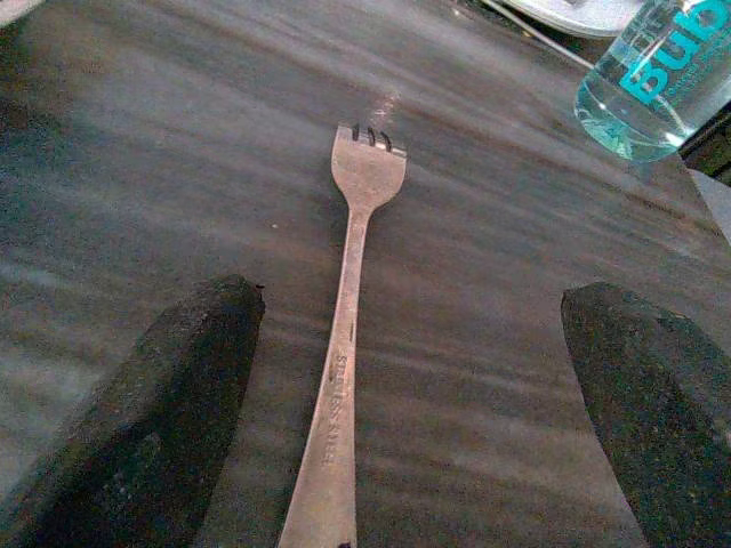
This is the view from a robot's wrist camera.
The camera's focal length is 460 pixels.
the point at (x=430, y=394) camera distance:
10.7 cm
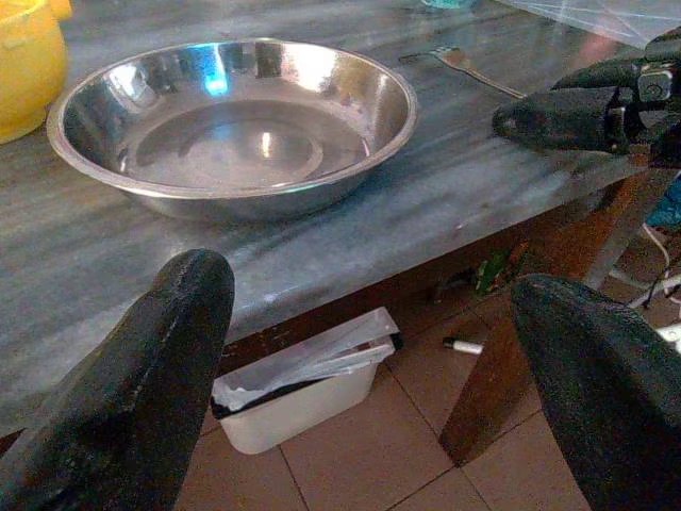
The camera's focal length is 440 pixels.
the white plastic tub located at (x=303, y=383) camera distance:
64.0 cm
